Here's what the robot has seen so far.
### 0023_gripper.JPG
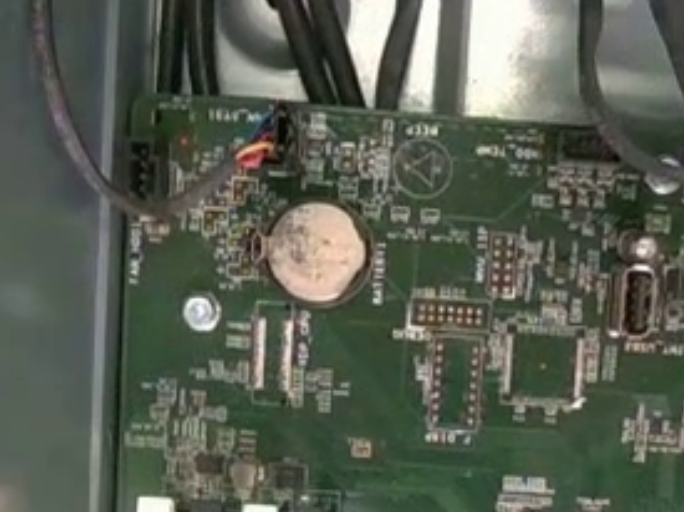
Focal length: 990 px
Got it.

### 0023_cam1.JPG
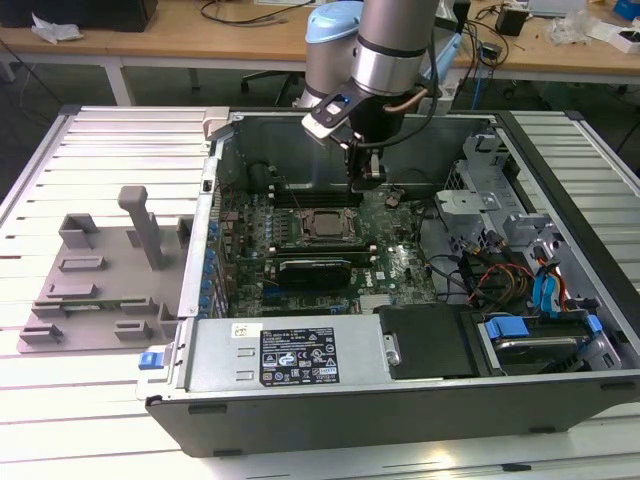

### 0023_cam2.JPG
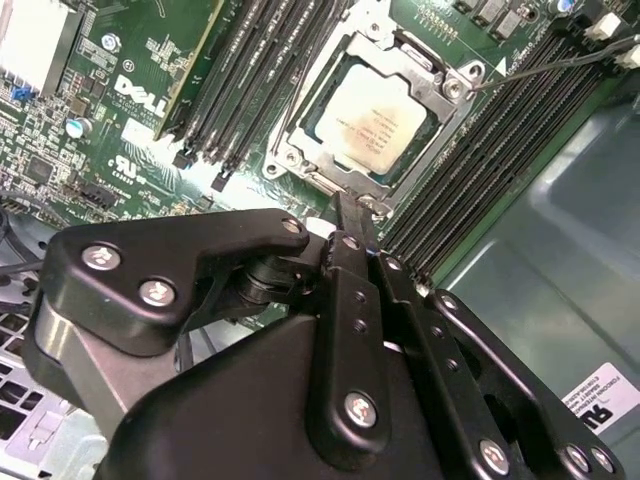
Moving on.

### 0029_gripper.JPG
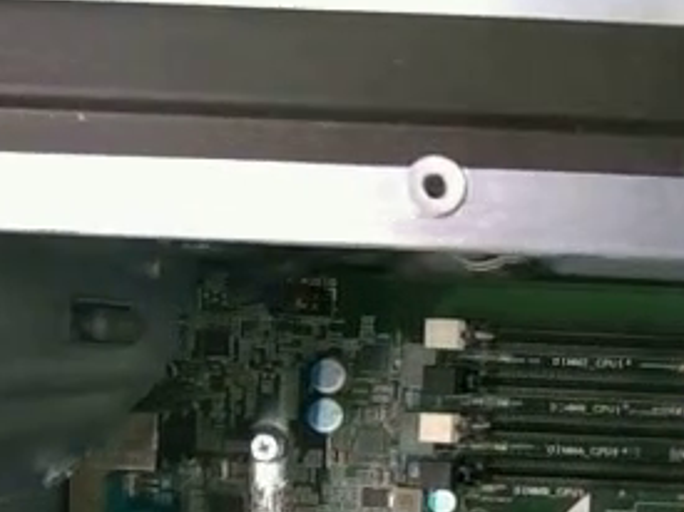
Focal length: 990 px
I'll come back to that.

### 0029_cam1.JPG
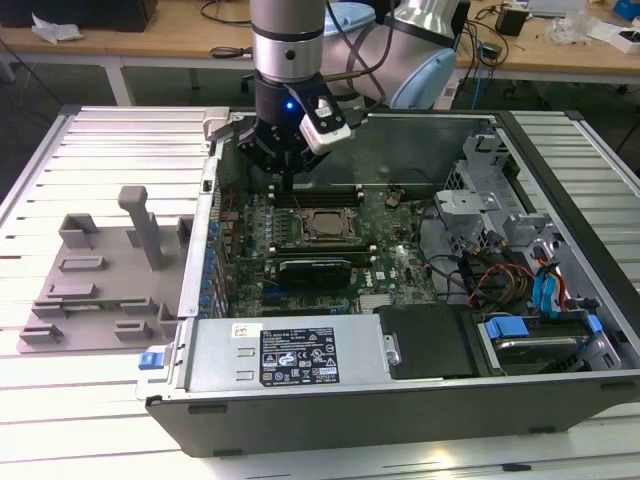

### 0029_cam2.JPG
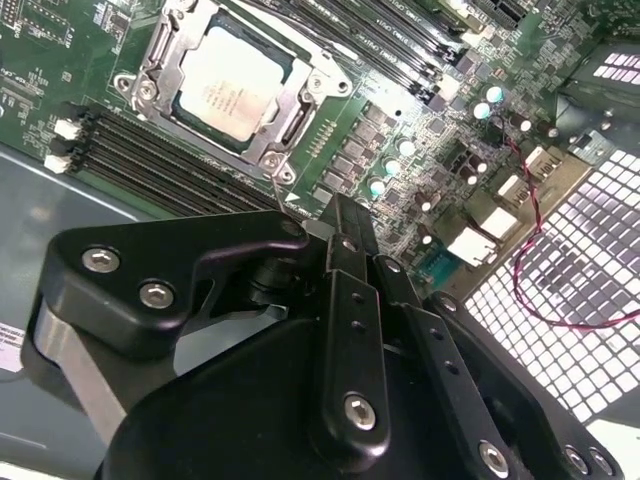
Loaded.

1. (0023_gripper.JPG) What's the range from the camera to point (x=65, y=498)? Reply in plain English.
From where the picture was taken, point (x=65, y=498) is about 198 millimeters away.
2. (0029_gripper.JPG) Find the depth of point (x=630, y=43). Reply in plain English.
From where the picture was taken, point (x=630, y=43) is about 78 millimeters away.
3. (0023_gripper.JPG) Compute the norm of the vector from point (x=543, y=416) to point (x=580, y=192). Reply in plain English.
The real-world distance between point (x=543, y=416) and point (x=580, y=192) is approximately 49 millimeters.
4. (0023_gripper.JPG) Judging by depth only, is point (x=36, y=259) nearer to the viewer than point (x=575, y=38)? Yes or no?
yes
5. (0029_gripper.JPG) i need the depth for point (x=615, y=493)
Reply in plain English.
The camera is separated from point (x=615, y=493) by 220 millimeters.
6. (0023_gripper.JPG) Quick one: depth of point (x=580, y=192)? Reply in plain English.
The photo places point (x=580, y=192) at a depth of 208 millimeters.
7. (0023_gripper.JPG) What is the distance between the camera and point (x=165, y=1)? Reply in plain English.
By my estimate, point (x=165, y=1) is 232 millimeters from the camera.
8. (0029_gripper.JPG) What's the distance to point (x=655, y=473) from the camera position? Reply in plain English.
The distance between the lens and point (x=655, y=473) is 217 millimeters.
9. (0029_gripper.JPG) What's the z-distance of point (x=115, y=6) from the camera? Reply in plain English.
The camera sees point (x=115, y=6) at a depth of 86 millimeters.
